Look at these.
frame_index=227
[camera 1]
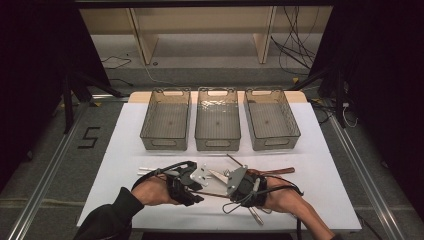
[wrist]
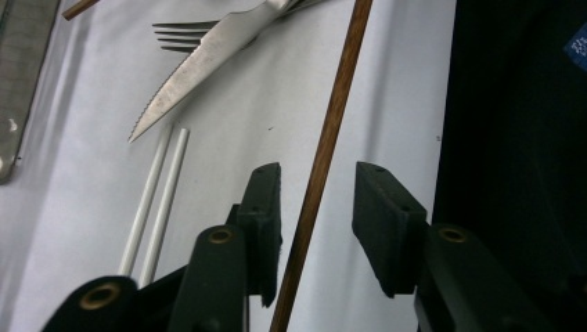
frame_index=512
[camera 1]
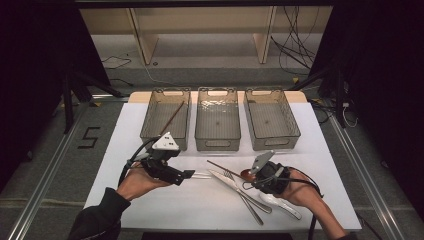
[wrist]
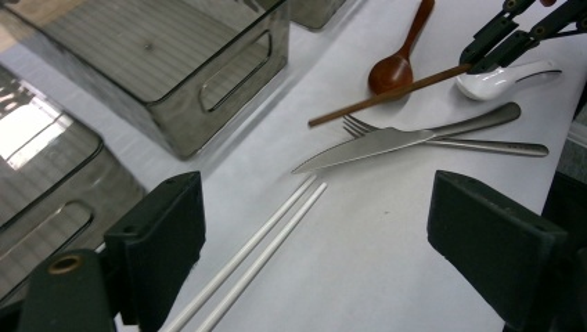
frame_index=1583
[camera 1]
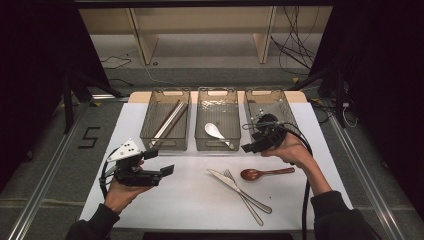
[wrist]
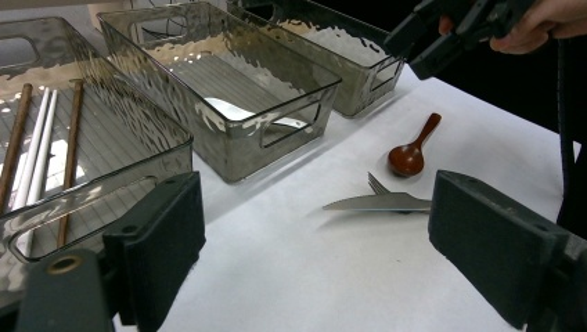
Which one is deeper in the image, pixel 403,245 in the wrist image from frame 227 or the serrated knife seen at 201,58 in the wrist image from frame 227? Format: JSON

{"value": "serrated knife seen at 201,58 in the wrist image from frame 227"}

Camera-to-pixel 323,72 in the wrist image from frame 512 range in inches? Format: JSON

{"value_in": 12.0}

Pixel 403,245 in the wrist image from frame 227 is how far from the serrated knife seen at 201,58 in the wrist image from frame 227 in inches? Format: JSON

{"value_in": 6.0}

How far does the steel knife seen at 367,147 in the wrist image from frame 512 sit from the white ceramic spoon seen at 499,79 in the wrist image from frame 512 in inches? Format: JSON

{"value_in": 6.4}

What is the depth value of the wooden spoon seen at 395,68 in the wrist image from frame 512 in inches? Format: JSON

{"value_in": 11.2}

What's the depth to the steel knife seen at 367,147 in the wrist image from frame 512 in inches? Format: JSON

{"value_in": 9.6}

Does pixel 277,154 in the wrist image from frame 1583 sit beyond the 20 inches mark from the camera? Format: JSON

{"value": false}

